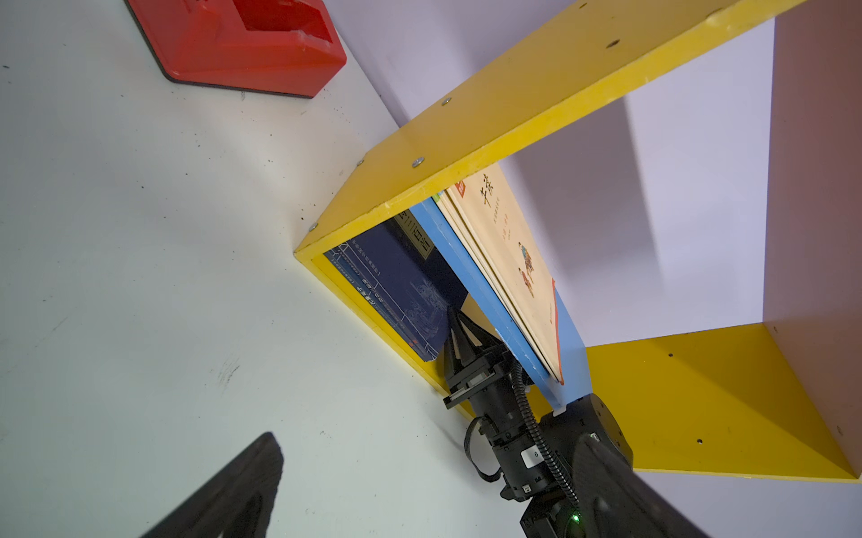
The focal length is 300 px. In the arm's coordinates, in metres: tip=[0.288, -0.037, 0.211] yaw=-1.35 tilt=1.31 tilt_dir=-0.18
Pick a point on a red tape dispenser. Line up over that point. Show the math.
Red tape dispenser: at (243, 41)
Where the gripper would land: (177, 476)
Error right in the picture ≈ -0.097 m (as if seen from straight overhead; perspective puts the point's pixel right of the landing spot)
Error up in the picture ≈ 0.254 m
Picture right, in the arm's axes = (cos(yaw), sin(yaw)) = (cos(-1.35), sin(-1.35)) = (0.219, -0.976)
Picture up, in the arm's axes = (-sin(yaw), cos(yaw)) = (0.976, 0.219)
Move = error right × picture right + error up × picture up = -0.097 × (0.219, -0.976) + 0.254 × (0.976, 0.219) = (0.227, 0.150) m
Goal = tip + move = (0.288, -0.037) + (0.227, 0.150) = (0.515, 0.113) m
Length of the move = √(0.227² + 0.150²) = 0.272 m
Lined up already (within 0.02 m)? 0.272 ≥ 0.02, so no
